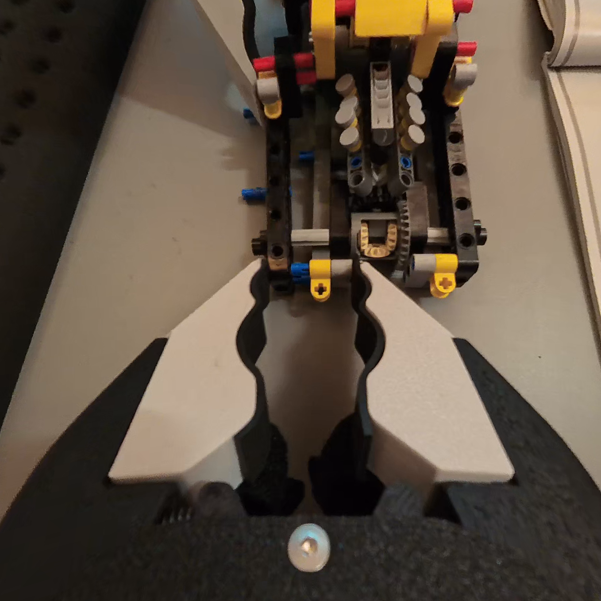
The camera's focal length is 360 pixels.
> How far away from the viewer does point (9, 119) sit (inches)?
6.9 in, roughly.
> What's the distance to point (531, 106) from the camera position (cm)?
Point (531, 106) sits about 18.1 cm away.
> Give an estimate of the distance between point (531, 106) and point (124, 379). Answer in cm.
approx 22.2 cm
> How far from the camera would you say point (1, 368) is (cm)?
Estimated at 15.3 cm.
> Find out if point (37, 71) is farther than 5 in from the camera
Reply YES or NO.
YES
